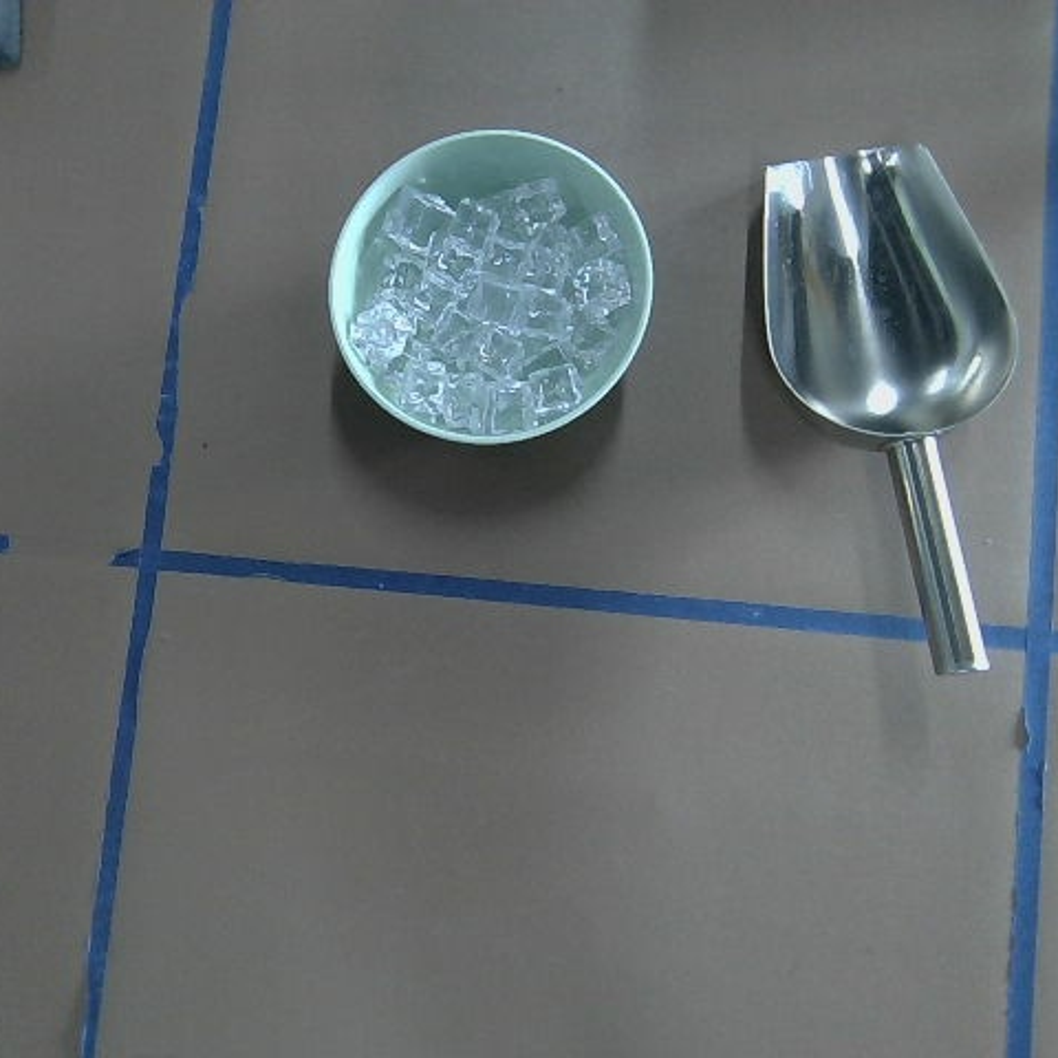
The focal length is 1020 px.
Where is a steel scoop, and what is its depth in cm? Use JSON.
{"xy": [889, 325], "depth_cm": 43.8}
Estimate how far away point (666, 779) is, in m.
0.452
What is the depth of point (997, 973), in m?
0.428
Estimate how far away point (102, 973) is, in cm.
47.3
